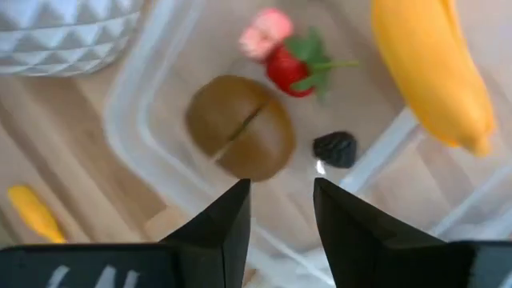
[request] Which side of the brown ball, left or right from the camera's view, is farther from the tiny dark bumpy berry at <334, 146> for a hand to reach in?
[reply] left
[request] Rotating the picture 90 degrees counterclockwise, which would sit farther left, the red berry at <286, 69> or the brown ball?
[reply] the red berry
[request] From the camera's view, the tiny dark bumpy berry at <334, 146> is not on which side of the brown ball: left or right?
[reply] left
